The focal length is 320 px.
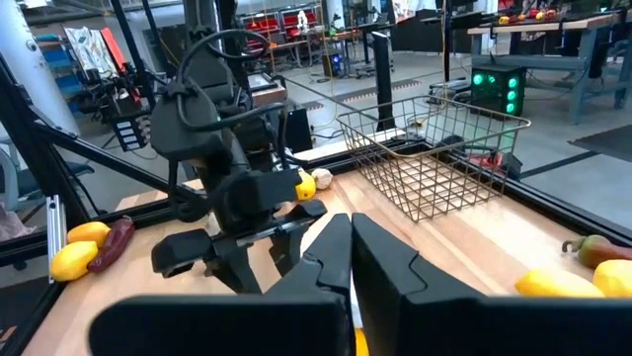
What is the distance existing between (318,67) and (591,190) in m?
4.11

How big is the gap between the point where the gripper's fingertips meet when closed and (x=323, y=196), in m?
0.52

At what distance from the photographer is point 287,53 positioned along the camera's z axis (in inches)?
199.59

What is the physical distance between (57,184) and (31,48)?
4984 mm

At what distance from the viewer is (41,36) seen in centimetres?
431.0

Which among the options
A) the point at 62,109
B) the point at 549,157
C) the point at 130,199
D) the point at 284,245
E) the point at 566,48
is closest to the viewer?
the point at 284,245

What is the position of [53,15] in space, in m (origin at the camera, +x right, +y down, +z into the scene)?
(-3.450, -2.132, 4.196)

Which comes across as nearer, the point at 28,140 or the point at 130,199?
the point at 28,140

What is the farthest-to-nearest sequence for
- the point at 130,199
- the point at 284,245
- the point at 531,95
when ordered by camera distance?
the point at 531,95
the point at 130,199
the point at 284,245

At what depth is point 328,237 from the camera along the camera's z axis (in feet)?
0.28

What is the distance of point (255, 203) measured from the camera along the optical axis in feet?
0.97

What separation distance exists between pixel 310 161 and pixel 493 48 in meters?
3.60

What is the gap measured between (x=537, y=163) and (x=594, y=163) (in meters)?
0.33

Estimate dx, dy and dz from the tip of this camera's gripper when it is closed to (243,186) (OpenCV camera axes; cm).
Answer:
(-7.9, -1.0, 19.6)

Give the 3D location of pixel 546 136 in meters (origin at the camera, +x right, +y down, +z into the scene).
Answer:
(2.001, -0.347, 2.748)

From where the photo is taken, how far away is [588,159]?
2.28 metres

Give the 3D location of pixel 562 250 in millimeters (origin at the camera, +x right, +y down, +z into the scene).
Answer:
(306, 91, 393)

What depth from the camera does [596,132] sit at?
2.65m

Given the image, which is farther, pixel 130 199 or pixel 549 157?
pixel 549 157

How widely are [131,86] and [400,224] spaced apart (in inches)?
93.62

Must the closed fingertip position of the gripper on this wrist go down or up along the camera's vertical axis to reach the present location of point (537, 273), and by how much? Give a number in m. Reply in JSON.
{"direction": "down", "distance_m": 0.078}

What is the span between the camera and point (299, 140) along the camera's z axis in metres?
2.59

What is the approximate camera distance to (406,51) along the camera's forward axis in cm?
532.5

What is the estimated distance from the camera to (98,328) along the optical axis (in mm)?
35

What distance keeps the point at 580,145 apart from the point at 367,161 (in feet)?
8.66

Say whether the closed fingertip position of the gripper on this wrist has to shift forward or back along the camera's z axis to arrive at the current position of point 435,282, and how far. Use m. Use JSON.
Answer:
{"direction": "back", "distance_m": 0.047}
